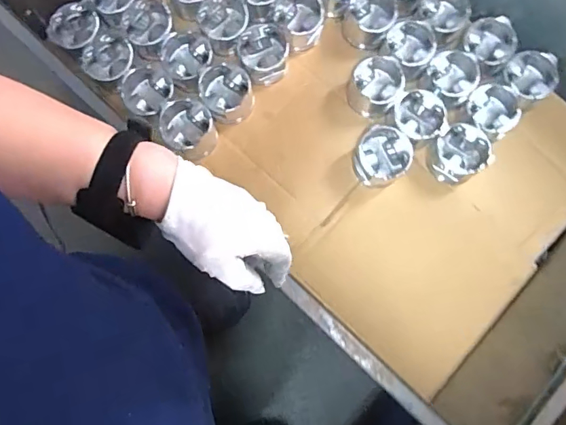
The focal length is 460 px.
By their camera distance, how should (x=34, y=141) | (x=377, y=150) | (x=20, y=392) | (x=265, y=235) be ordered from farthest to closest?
(x=377, y=150), (x=265, y=235), (x=34, y=141), (x=20, y=392)

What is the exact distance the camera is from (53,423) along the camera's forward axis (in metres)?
0.199

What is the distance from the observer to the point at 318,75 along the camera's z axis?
1.003m

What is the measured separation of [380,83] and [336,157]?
7.37 inches

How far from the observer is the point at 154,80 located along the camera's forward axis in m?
0.929

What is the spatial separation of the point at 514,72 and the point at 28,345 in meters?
1.001

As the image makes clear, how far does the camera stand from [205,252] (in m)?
0.379

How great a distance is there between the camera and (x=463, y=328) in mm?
936

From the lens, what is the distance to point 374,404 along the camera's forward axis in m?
1.297

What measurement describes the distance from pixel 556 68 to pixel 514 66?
86mm

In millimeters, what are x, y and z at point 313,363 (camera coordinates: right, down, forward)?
(91, 439, 1355)

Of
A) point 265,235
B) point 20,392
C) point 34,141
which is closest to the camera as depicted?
point 20,392

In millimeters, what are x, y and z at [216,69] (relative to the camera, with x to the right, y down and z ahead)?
(-134, -291, 927)

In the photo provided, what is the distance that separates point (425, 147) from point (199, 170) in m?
0.673

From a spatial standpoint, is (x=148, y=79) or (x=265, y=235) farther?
(x=148, y=79)

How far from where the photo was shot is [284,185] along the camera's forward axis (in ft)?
3.141

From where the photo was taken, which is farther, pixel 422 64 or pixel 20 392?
pixel 422 64

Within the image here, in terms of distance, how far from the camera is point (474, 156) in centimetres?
92.7

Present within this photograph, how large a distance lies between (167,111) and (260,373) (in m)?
0.841

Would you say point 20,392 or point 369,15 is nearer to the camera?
point 20,392

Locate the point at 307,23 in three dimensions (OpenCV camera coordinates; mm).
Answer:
(51, -395, 946)

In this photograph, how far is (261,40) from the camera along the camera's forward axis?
959 mm

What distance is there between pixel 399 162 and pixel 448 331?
1.181 ft
